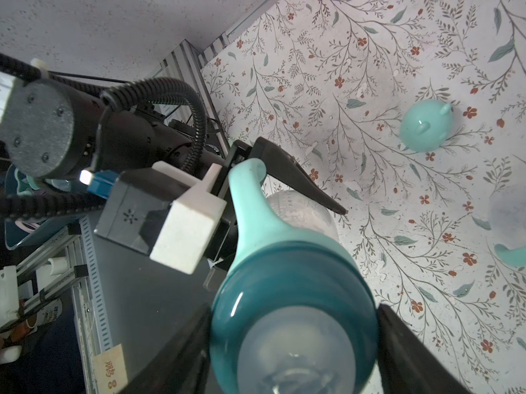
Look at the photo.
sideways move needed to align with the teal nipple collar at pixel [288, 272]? Left by 0.3 centimetres
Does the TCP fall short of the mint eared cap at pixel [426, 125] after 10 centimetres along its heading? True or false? True
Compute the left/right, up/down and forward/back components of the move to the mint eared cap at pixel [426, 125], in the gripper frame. Right by 17.7 centimetres, up by 3.0 centimetres, forward by 24.6 centimetres
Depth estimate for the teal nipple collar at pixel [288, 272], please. About 7.8 centimetres
